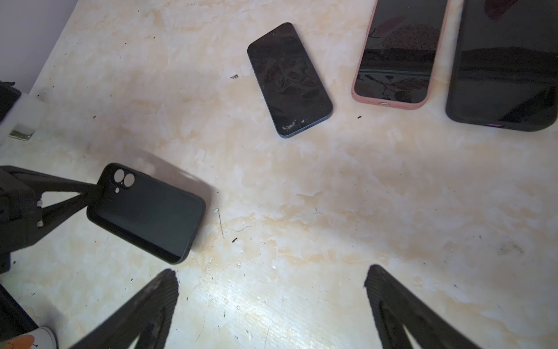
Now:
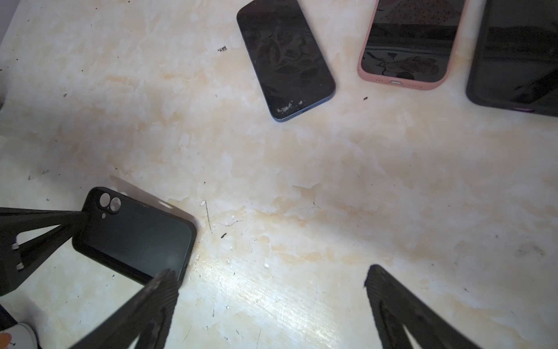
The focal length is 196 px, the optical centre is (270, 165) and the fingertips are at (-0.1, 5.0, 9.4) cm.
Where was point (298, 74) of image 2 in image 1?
[301, 95]
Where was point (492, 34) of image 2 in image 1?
[467, 57]
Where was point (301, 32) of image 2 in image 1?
[303, 58]
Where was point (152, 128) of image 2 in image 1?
[172, 145]
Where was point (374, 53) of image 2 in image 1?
[373, 75]
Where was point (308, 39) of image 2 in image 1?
[309, 65]
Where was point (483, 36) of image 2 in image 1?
[457, 64]
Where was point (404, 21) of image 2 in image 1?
[399, 45]
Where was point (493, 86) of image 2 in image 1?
[469, 105]
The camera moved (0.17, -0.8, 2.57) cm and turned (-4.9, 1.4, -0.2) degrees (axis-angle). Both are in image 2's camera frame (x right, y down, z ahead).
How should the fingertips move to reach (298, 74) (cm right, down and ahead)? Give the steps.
In image 1: (301, 95)
Lens distortion: small
Corrected for the turn = (301, 95) rotated by (4.9, -1.4, 0.2) degrees = (297, 76)
Disparity in y = 76 - 74 = 2 px, too small to triangulate
Depth by eye ≈ 20.5 cm
Right of the camera ≈ 3.0 cm
Down from the camera ≈ -8.9 cm
Offset = (right, down, depth) - fingertips = (3.0, -8.9, 20.5) - (-0.1, 5.0, 9.4) = (3.1, -13.9, 11.1) cm
Between the fingers? no
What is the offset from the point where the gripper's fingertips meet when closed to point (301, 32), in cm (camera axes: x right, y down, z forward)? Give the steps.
In image 1: (303, 58)
Lens distortion: small
Corrected for the turn = (303, 58) rotated by (4.9, -1.4, 0.2) degrees = (300, 36)
Disparity in y = 36 - 32 = 4 px, too small to triangulate
Depth by eye ≈ 21.0 cm
Right of the camera ≈ 3.3 cm
Down from the camera ≈ -13.3 cm
Offset = (right, down, depth) - fingertips = (3.3, -13.3, 21.0) - (-0.1, 5.0, 9.4) = (3.4, -18.3, 11.6) cm
Between the fingers? no
